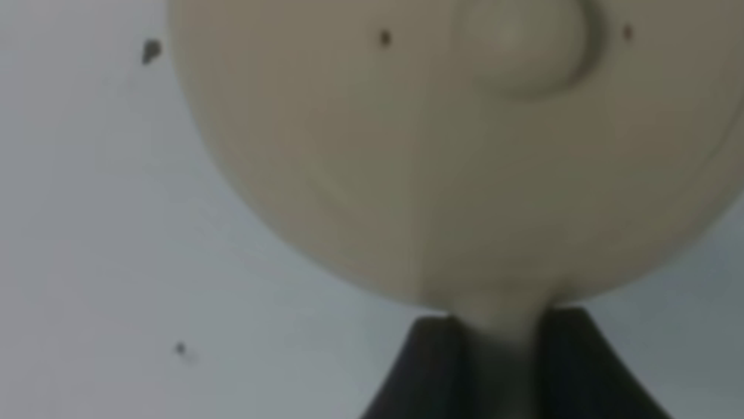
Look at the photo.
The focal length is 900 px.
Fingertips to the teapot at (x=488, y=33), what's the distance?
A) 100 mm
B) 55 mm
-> B) 55 mm
